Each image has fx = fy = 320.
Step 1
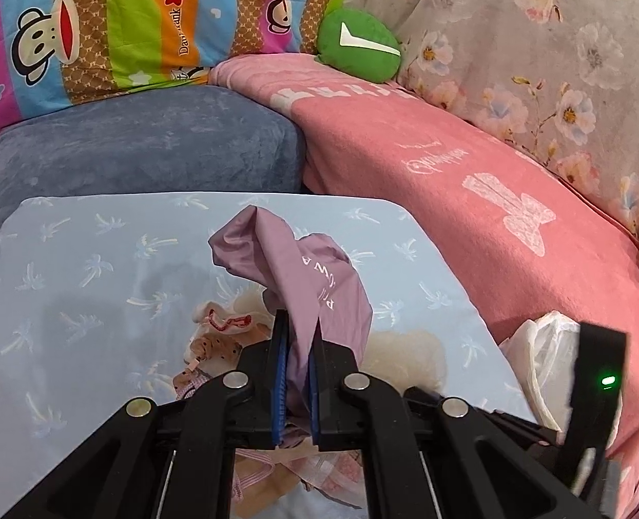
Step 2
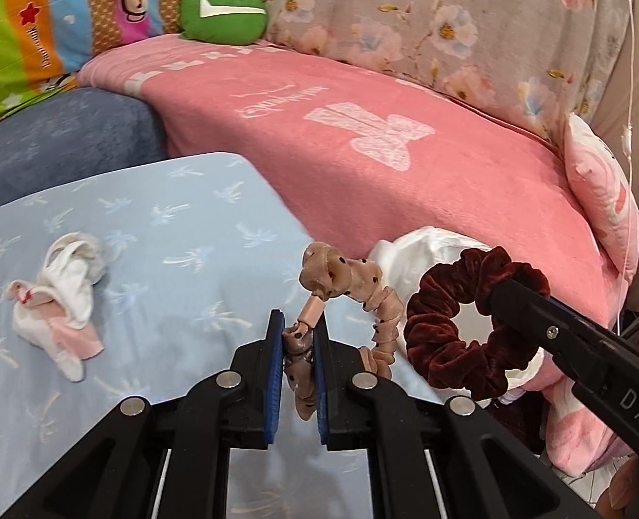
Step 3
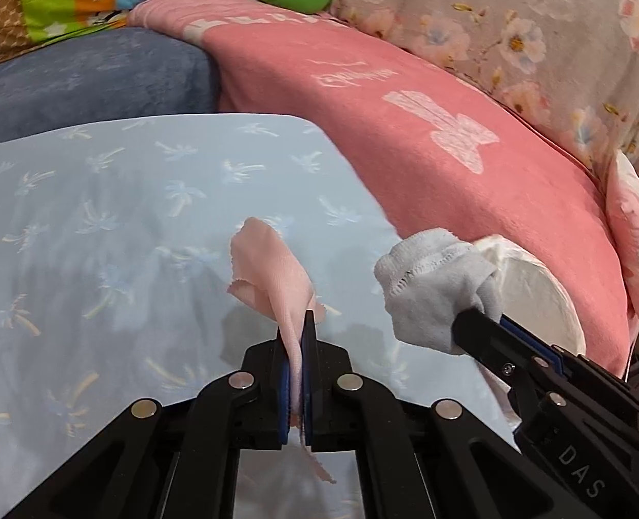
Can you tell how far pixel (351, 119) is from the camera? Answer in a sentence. The distance from the camera to pixel (351, 119) is 46.7 cm.
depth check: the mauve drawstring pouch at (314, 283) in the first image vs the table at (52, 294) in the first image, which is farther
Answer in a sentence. Between the mauve drawstring pouch at (314, 283) in the first image and the table at (52, 294) in the first image, the object deeper in the scene is the table.
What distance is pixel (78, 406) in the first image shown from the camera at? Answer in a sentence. The estimated depth of pixel (78, 406) in the first image shown from the camera is 19.2 cm.
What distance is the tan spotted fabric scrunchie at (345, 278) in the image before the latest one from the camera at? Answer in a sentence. The z-distance from the camera to the tan spotted fabric scrunchie at (345, 278) in the image before the latest one is 12.4 cm.
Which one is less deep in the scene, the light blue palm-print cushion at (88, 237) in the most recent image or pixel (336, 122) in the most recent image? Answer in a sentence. Comparing how far the light blue palm-print cushion at (88, 237) in the most recent image and pixel (336, 122) in the most recent image are from the camera, the nearer is the light blue palm-print cushion at (88, 237) in the most recent image.
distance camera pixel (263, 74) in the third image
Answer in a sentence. From the lens, pixel (263, 74) in the third image is about 52.0 cm away.
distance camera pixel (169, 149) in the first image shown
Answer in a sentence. Pixel (169, 149) in the first image shown appears at a camera distance of 53.1 cm.
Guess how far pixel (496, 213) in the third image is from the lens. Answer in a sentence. The estimated depth of pixel (496, 213) in the third image from the camera is 41.3 cm.
